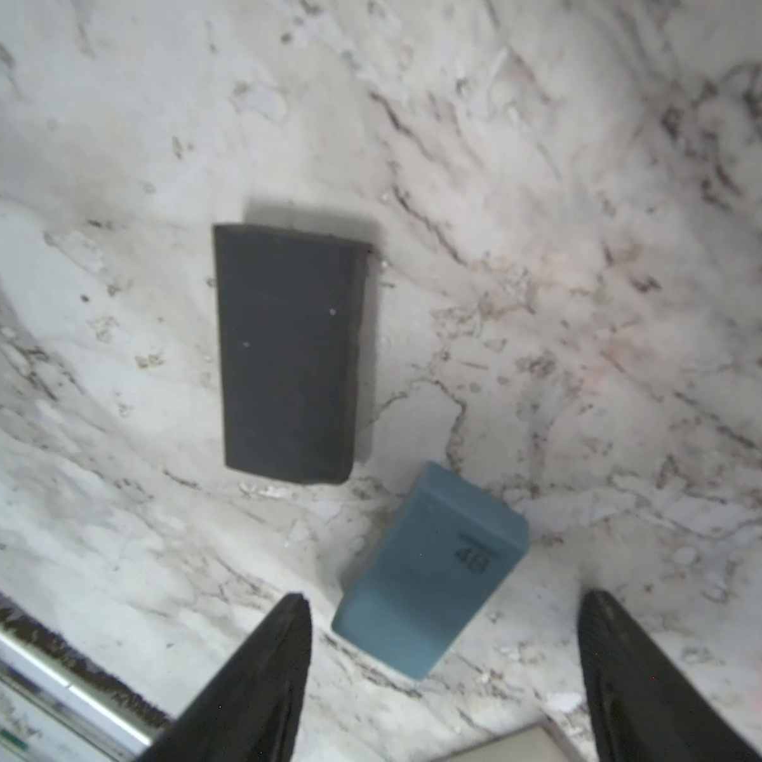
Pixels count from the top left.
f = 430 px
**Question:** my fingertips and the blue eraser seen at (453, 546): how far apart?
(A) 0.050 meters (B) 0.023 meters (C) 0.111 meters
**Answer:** B

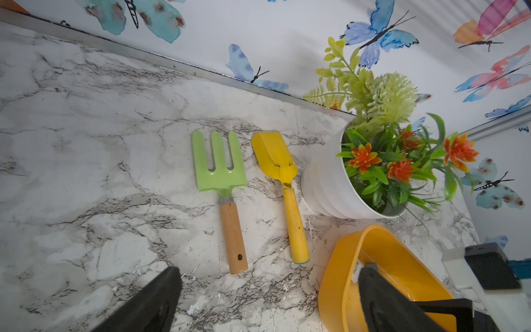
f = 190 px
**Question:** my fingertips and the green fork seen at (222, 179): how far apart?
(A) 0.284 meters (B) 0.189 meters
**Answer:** B

